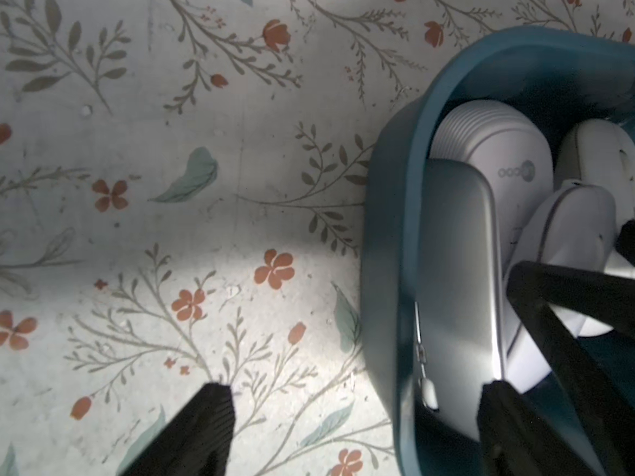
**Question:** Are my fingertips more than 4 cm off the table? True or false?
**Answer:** true

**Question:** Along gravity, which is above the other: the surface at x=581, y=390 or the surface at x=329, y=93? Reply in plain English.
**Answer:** The surface at x=581, y=390 is higher.

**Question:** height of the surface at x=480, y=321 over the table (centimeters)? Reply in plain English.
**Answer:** Its height is 4.9 cm.

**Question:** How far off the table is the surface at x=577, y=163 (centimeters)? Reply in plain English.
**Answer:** It's 2.4 cm up.

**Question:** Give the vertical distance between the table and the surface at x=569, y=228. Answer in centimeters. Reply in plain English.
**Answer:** Its height is 5.2 cm.

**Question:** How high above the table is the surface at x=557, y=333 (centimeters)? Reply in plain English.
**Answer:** Its height is 7.1 cm.

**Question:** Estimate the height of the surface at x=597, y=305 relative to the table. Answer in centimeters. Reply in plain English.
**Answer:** It's 9.0 cm up.

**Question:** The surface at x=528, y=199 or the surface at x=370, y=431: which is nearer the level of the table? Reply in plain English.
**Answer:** The surface at x=370, y=431 is lower.

